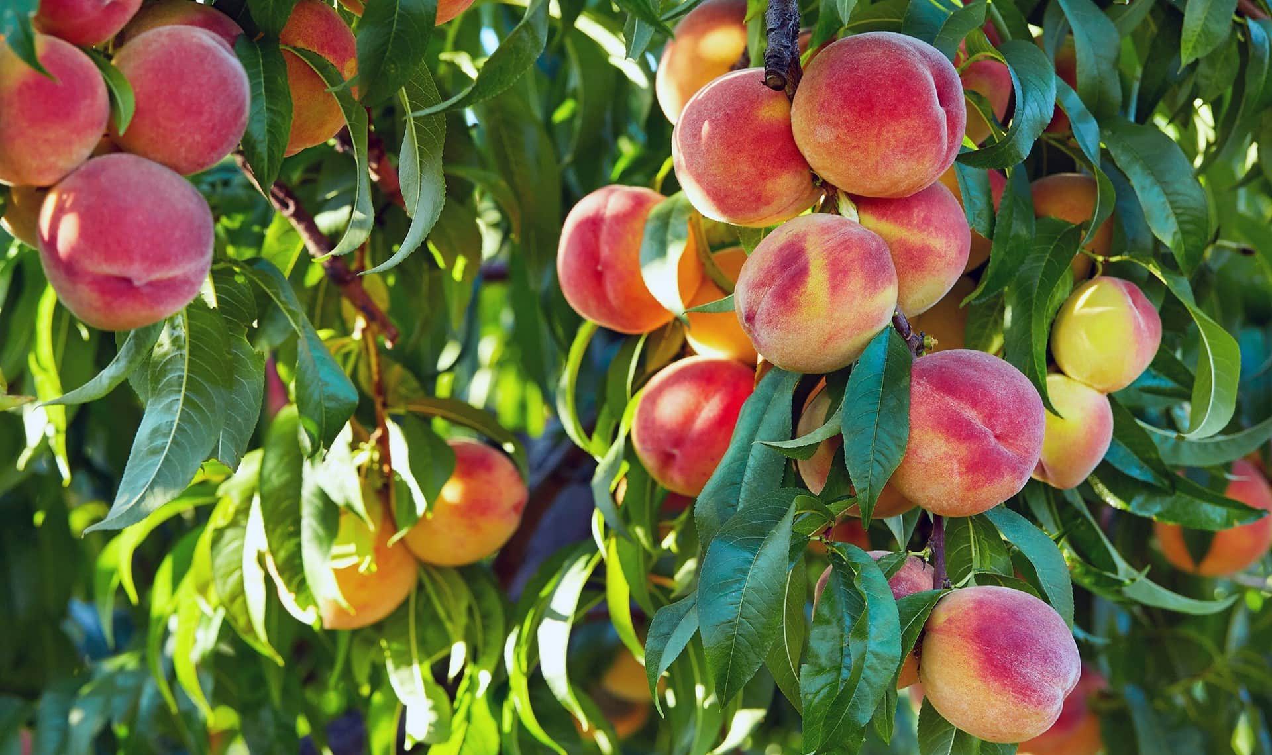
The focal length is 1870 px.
Depth estimate for the peach at (879, 113), please.
Approximately 31.6 inches.

How far into the scene is the green leaf at (744, 589), counting from the camera?
Approximately 29.5 inches.

Check which of pixel (841, 78) and pixel (1046, 264) is farther from the camera.
Pixel (1046, 264).

